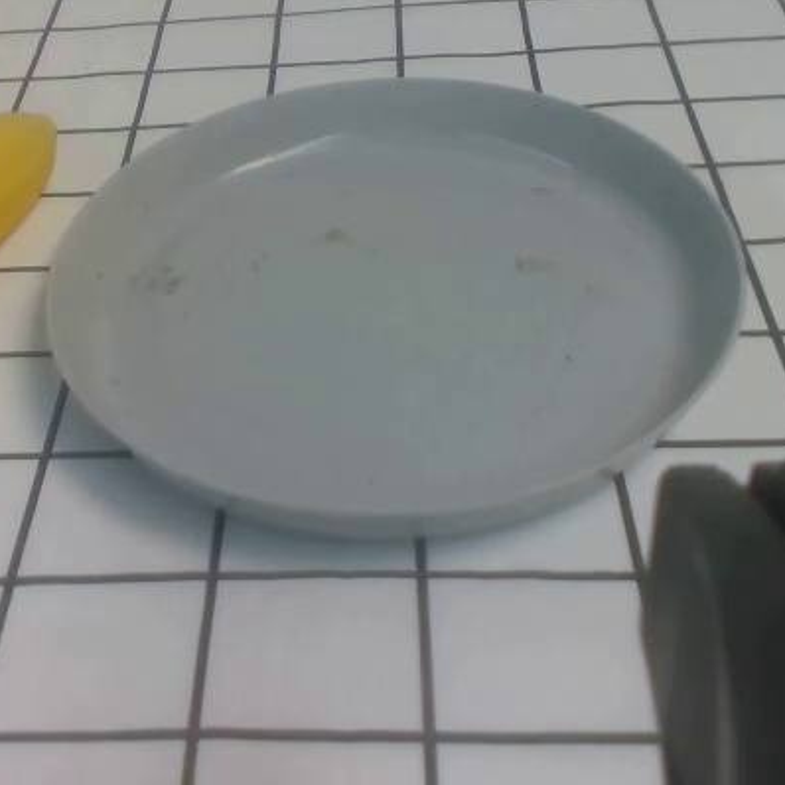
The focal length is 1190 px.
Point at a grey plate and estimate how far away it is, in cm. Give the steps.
Location: (393, 294)
Edge pixels: (48, 308), (738, 308)
Apparent size = 738 - 48 = 690 px
Actual size ≈ 18.7 cm
Depth = focal length × actual size / apparent size = 1190 × 18.7 / 690 = 32.3 cm
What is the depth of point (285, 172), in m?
0.406
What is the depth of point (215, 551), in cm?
29.2
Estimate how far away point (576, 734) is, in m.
0.247
